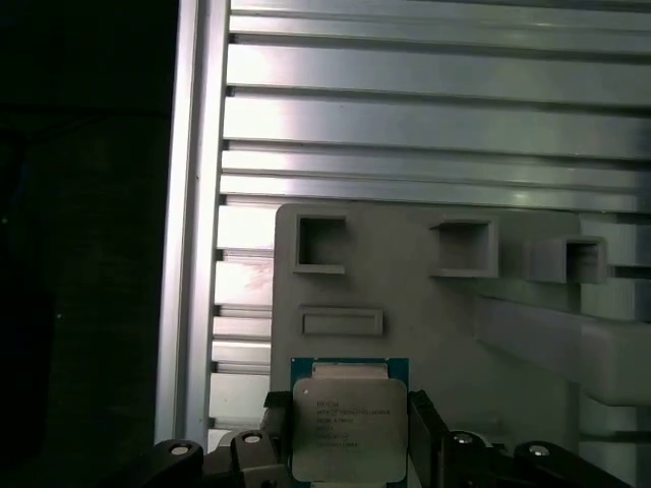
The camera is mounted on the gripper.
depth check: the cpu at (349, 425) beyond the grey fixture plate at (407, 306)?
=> no
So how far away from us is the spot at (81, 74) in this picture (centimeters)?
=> 113
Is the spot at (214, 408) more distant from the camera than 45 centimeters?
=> no
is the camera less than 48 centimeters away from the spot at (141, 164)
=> no
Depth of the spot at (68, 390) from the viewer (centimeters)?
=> 110
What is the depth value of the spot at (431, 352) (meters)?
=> 0.28
